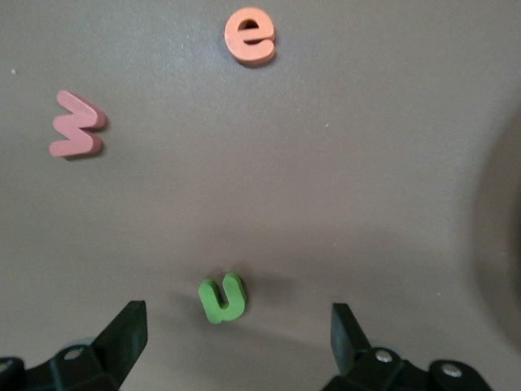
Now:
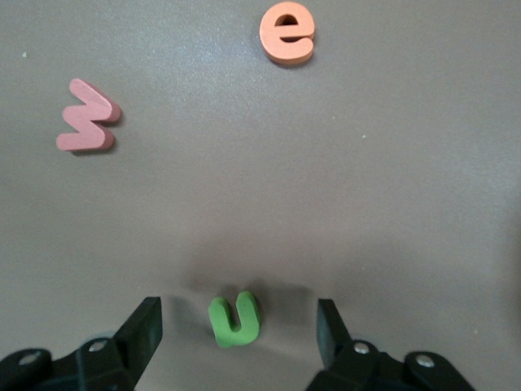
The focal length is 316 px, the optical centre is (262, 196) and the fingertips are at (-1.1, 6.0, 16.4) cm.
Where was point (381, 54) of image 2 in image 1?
[337, 49]
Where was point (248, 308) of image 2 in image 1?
[234, 287]
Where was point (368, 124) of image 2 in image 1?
[330, 113]
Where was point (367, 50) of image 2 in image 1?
[324, 46]
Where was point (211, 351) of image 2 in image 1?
[203, 327]
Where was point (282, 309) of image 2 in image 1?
[265, 286]
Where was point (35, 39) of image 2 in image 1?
[22, 56]
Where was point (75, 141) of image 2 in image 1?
[66, 147]
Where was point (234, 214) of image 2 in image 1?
[216, 204]
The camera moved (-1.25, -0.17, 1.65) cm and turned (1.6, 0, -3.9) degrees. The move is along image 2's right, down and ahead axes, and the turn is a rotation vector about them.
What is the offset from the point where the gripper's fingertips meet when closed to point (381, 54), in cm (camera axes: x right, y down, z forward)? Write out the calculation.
In image 1: (337, 49)
Lens distortion: small
Without the rotation = (337, 49) rotated by (-1.6, 0, 3.9) degrees = (345, 65)
Shift in x = 345 - 381 = -36 px
Pixels from centre = 345 - 262 = 83 px
Depth = (focal length * move right - pixels from centre * move ahead) / shift = (316 * (-1.25) - 83 * 1.65) / (-36) = (-395 - 136.95) / (-36) = -531.95 / (-36) = 14.8 cm
Right of the camera = (x - centre x) * depth / focal length = (381 - 262) * 14.8 / 316 = 5.6 cm
Down from the camera = (y - centre y) * depth / focal length = (54 - 196) * 14.8 / 316 = -6.7 cm
From the fingertips = (right, down, depth) - fingertips = (5.6, -6.7, 14.8) - (-1.1, 6.0, 16.4) = (6.7, -12.7, -1.6) cm
Between the fingers? no
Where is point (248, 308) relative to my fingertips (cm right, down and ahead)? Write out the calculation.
In image 1: (234, 287)
Lens distortion: small
Without the rotation = (234, 287) rotated by (-1.6, 0, 3.9) degrees = (227, 294)
Shift in x = 227 - 248 = -21 px
Pixels from centre = 227 - 262 = -35 px
Depth = (focal length * move right - pixels from centre * move ahead) / shift = (316 * (-1.25) - (-35) * 1.65) / (-21) = (-395 - (-57.75)) / (-21) = -337.25 / (-21) = 16.1 cm
Right of the camera = (x - centre x) * depth / focal length = (248 - 262) * 16.1 / 316 = -0.7 cm
Down from the camera = (y - centre y) * depth / focal length = (308 - 196) * 16.1 / 316 = 5.7 cm
From the fingertips = (right, down, depth) - fingertips = (-0.7, 5.7, 16.1) - (-1.1, 6.0, 16.4) = (0.4, -0.3, -0.3) cm
Between the fingers? yes
